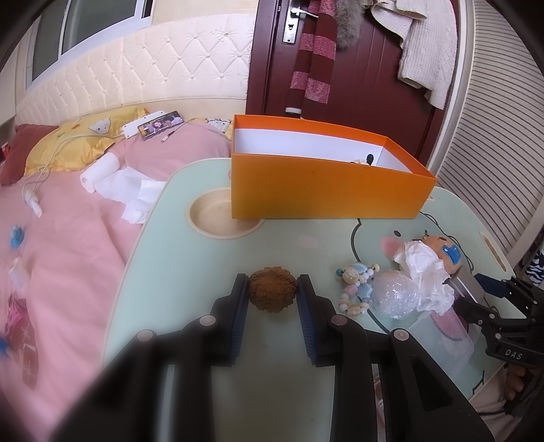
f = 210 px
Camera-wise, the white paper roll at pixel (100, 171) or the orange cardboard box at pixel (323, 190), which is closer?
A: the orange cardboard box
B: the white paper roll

A

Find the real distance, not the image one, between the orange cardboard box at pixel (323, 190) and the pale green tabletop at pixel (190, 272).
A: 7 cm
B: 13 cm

B

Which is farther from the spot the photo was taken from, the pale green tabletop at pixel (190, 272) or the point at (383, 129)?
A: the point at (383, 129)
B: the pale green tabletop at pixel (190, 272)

A

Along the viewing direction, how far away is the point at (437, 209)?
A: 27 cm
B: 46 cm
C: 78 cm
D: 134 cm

A

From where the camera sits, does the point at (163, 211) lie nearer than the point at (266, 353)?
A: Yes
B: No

B

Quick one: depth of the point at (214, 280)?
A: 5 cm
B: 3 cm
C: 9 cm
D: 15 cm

D

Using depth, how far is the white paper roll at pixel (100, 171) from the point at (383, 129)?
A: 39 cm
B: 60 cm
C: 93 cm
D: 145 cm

C

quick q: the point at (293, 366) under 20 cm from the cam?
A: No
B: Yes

B

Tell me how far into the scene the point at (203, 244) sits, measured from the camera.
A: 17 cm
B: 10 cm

A

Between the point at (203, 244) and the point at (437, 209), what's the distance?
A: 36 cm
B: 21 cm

A

